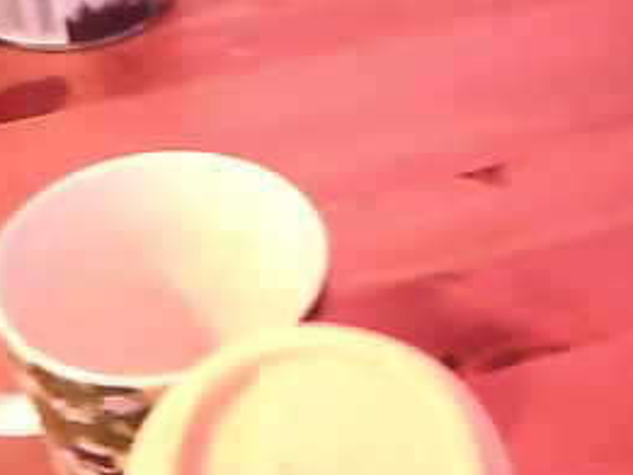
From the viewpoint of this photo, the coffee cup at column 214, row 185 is 0.265m away.
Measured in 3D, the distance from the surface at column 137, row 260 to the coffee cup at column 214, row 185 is 0.027m.
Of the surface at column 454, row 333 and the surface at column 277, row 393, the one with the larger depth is the surface at column 454, row 333.
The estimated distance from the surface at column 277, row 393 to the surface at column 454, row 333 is 0.255m.
